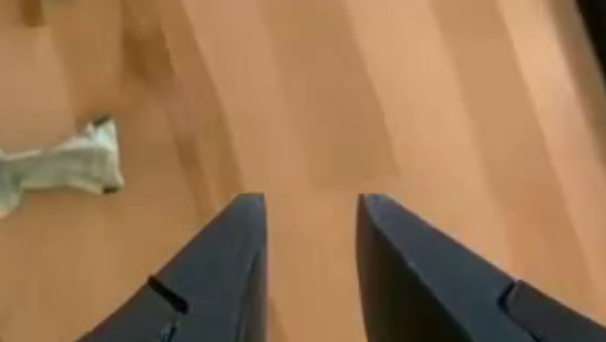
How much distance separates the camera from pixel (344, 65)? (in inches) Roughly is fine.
It's roughly 12 in from the lens.
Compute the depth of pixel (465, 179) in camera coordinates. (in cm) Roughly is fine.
It's roughly 33 cm from the lens.
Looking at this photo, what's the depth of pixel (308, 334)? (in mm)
About 286 mm.
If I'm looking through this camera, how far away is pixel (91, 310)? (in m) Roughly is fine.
Somewhere near 0.25 m.
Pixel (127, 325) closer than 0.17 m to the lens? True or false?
true
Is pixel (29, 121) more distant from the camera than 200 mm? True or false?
true
